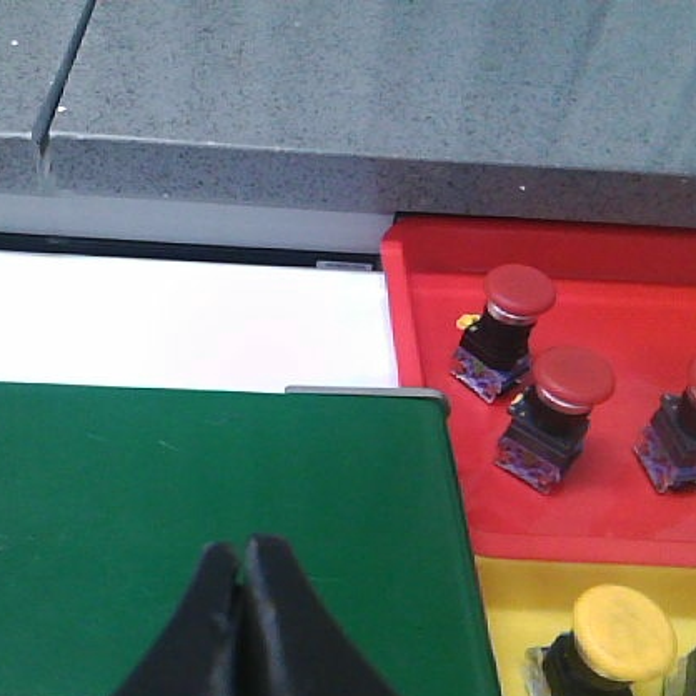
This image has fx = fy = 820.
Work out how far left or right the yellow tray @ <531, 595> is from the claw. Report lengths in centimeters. 13.3 centimeters to the right
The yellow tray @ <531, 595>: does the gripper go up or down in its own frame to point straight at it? down
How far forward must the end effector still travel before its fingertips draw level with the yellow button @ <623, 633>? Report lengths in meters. 0.157 meters
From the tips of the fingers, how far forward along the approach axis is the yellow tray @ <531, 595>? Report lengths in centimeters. 23.2 centimeters
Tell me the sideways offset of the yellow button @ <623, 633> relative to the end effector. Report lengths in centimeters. 13.8 centimeters to the right
